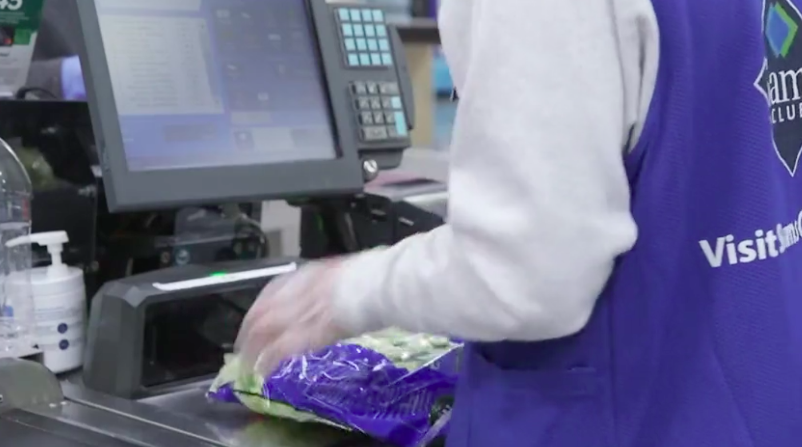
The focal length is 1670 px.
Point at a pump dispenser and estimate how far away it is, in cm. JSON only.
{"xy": [57, 303], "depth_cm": 198.3}
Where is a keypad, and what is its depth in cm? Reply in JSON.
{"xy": [365, 38], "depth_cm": 228.9}
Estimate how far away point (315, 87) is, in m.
2.18
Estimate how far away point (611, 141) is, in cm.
144.4
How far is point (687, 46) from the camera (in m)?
1.48
